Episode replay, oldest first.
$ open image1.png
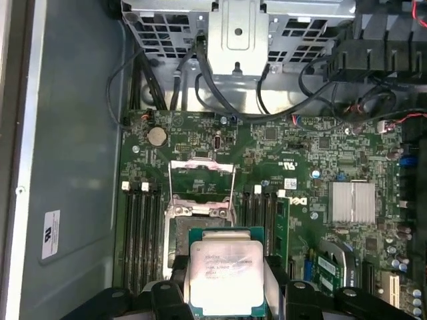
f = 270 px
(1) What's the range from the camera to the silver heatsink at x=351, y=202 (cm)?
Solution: ~27.0 centimetres
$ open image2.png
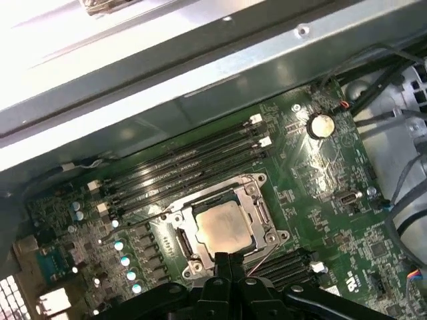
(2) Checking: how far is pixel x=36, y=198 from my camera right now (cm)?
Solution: ~23.8 centimetres
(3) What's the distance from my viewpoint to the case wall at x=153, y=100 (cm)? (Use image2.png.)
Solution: ~8.8 centimetres
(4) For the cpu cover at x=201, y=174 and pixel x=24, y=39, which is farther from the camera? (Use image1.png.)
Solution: the cpu cover at x=201, y=174
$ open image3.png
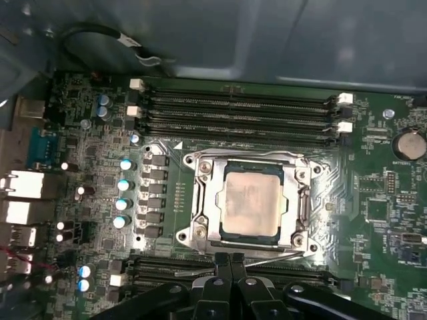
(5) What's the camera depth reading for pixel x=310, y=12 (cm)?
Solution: ~12.4 centimetres
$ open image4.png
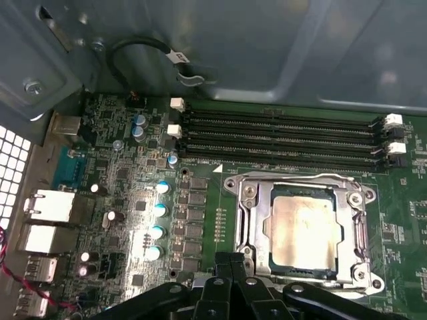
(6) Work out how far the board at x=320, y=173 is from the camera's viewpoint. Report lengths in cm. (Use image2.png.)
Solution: ~23.5 centimetres
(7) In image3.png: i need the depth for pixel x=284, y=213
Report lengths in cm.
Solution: ~18.4 centimetres
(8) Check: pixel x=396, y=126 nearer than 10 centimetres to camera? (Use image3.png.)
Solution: no
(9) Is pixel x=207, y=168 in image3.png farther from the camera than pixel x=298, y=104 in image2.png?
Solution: no
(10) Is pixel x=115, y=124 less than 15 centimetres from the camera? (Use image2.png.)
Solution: yes
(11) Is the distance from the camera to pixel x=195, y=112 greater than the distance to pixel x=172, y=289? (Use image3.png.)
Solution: yes
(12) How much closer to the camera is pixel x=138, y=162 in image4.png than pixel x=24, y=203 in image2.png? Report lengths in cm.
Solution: 4.9 centimetres
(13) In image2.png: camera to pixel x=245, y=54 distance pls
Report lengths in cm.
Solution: ~8.7 centimetres
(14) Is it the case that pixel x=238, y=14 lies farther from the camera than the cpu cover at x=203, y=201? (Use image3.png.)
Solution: no
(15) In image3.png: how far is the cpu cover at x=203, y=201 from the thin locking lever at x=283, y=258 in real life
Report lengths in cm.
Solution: ~6.9 centimetres
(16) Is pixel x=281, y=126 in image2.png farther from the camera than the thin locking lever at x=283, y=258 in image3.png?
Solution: yes
